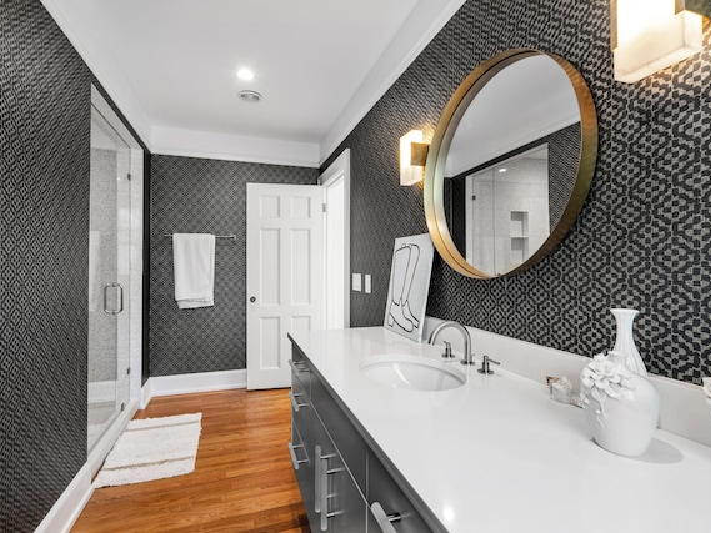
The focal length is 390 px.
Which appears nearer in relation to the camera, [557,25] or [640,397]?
[640,397]

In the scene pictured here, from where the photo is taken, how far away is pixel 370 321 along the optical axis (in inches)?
98.5

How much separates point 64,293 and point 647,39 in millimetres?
2247

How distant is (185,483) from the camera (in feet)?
7.01

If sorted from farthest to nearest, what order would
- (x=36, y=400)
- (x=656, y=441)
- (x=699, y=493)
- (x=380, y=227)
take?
(x=380, y=227), (x=36, y=400), (x=656, y=441), (x=699, y=493)

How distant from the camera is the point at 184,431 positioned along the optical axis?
9.14ft

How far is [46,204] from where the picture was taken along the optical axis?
1621 millimetres

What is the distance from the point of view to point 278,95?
287 cm

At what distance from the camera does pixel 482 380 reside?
3.99ft

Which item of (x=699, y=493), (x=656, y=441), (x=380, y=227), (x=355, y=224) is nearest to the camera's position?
(x=699, y=493)

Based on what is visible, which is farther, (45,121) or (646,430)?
(45,121)

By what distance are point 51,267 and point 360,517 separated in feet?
5.29

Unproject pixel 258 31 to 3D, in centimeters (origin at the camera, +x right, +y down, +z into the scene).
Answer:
(-53, -126, 211)

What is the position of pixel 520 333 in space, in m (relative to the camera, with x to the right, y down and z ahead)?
(0.53, 0.22, 1.28)

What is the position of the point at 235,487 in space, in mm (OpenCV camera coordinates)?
(-645, 1187, 2102)

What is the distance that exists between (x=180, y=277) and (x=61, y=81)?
2.05m

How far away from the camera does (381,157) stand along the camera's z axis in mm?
2394

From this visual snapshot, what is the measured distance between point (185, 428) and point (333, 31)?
2767 mm

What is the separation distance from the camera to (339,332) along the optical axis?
78.8 inches

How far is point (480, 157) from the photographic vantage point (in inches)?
56.7

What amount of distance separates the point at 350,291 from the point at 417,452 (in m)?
2.22

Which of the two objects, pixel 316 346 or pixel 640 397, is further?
pixel 316 346

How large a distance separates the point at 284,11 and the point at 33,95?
1.16 metres
